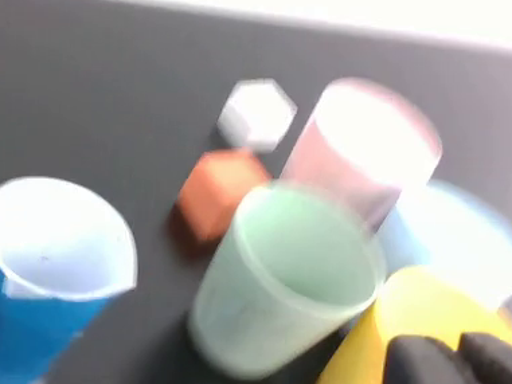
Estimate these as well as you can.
(1) The green cup @ (297, 266) is how far from the orange block @ (225, 175)?
Solution: About 0.073 meters
(2) please estimate depth for the orange block @ (225, 175)
Solution: About 0.483 meters
(3) Okay, and how long is the green cup @ (297, 266)?
Solution: About 0.104 meters
(4) Let's figure out how wide the green cup @ (297, 266) is.
Solution: About 0.071 meters
(5) Camera distance of the green cup @ (297, 266)?
Solution: About 0.443 meters
